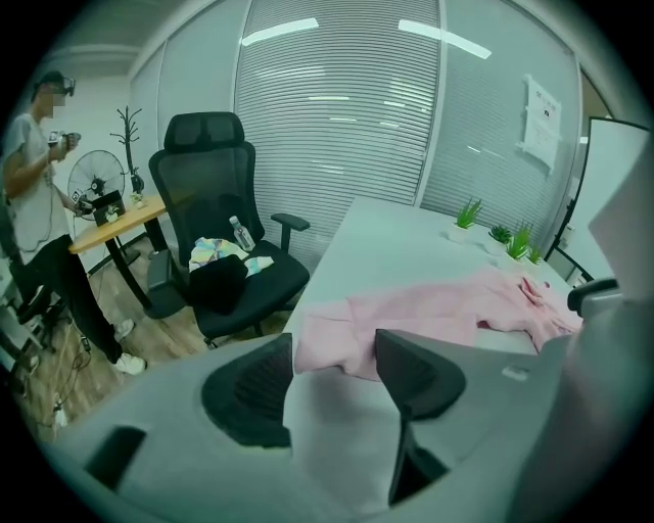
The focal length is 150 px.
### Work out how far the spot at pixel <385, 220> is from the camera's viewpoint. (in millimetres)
433 millimetres.

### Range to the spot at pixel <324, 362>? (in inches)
4.7 inches.

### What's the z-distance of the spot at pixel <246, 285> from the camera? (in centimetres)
58.2 centimetres.

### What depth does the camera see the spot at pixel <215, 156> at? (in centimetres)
53.6 centimetres.

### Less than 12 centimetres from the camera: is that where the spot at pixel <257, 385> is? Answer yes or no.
Yes.

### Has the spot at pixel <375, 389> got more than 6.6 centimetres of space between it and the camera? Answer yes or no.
Yes.

